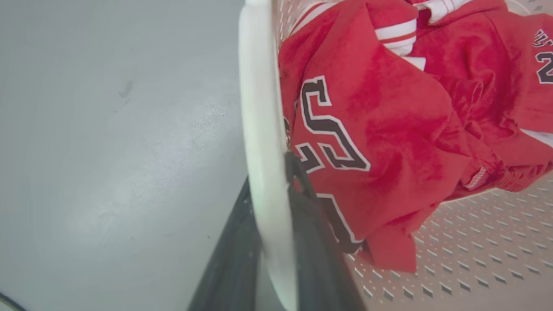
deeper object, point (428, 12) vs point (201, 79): Point (201, 79).
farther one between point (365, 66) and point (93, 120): Point (93, 120).
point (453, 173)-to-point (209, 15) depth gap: 2.9 inches.
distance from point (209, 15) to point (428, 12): 7.8 inches.
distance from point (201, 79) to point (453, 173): 8.8 inches.
